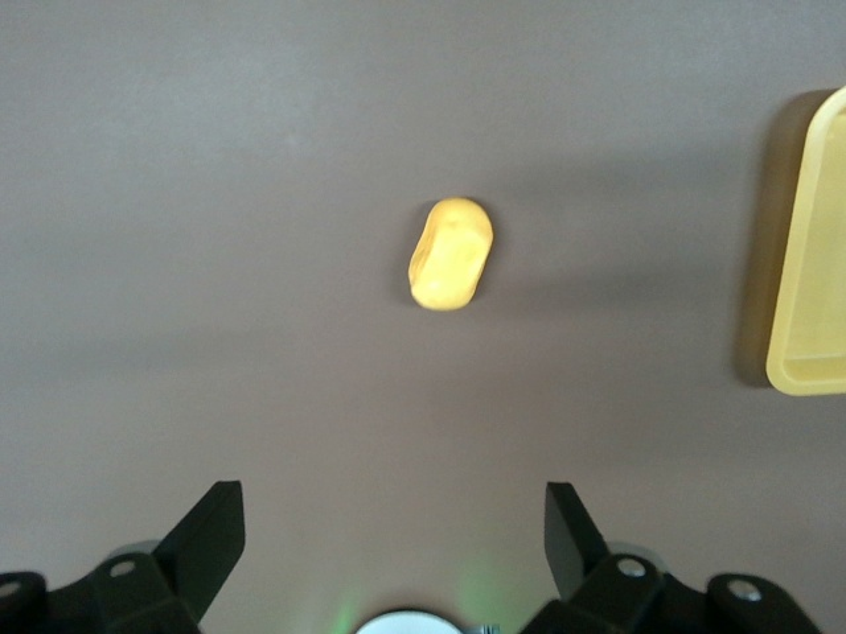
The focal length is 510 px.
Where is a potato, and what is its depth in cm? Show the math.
Pixel: (450, 252)
Edges: (429, 308), (473, 200)
Span in pixels = √((473 - 429)² + (308 - 200)²) = 117 px
Physical span ≈ 9.6 cm
Distance from the camera = focal length × physical span / span in pixels = 510 × 9.6 / 117 = 41.8 cm
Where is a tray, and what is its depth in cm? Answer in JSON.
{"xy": [809, 264], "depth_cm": 44.4}
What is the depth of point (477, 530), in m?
0.56
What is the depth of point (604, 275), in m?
0.46
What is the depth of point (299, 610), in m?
0.62
